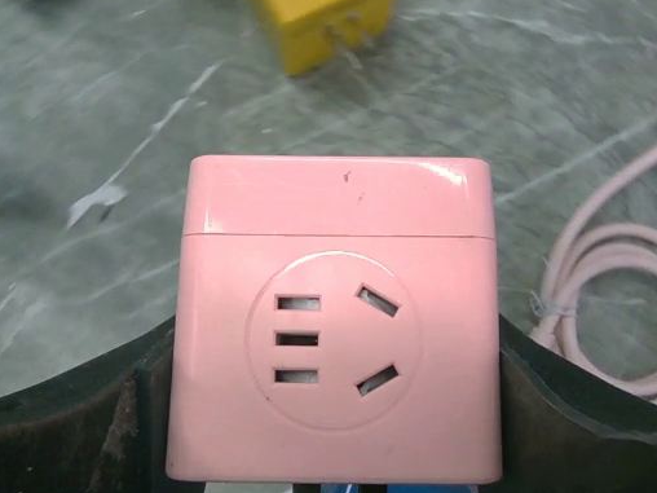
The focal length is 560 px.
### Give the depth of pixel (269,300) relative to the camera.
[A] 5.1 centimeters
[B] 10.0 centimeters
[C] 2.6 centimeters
B

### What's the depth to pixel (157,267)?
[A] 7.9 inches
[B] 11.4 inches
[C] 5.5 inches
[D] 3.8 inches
B

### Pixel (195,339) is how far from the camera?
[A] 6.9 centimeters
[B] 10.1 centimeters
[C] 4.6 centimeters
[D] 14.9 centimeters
B

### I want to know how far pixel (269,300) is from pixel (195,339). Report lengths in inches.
0.6 inches.

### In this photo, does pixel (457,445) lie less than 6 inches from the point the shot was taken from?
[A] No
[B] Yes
B

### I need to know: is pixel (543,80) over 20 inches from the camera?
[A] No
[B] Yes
A

